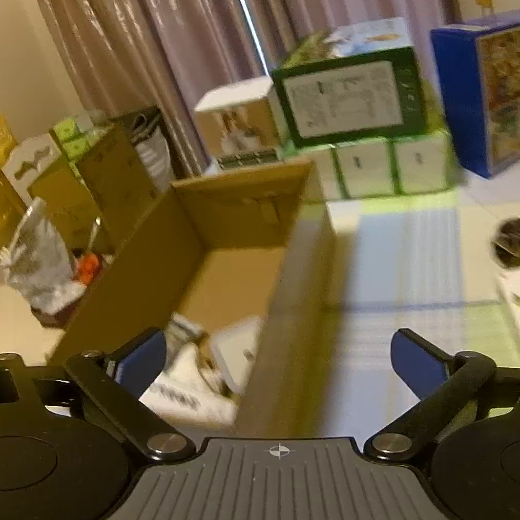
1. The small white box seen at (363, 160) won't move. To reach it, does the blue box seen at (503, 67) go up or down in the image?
Down.
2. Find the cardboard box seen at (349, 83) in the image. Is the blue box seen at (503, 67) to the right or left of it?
Right.
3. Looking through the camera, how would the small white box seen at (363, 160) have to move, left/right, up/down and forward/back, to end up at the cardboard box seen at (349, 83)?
Left: 2.9 cm; up: 9.5 cm; back: 6.5 cm.
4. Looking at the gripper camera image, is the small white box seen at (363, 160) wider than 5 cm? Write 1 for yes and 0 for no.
1
